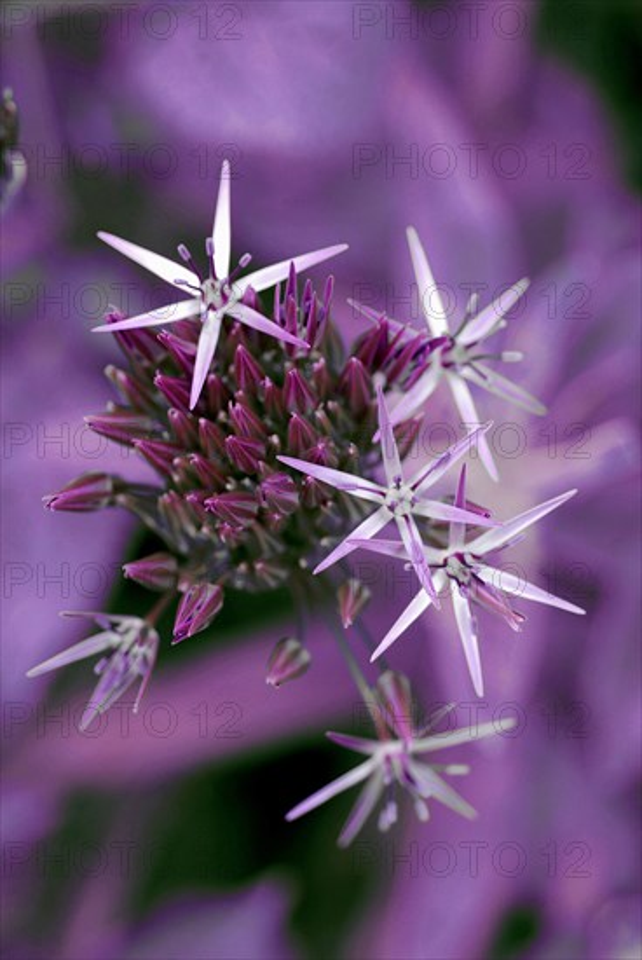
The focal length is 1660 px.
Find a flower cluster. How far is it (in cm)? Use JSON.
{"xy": [299, 477], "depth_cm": 16.1}
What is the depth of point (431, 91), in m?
0.204
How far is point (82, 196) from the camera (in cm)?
21.7
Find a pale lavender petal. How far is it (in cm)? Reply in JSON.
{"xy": [222, 224], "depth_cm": 15.8}
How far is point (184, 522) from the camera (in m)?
0.161
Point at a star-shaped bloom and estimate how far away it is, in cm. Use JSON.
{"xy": [457, 351], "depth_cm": 16.4}
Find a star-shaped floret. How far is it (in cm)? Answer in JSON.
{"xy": [213, 287], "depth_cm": 15.6}
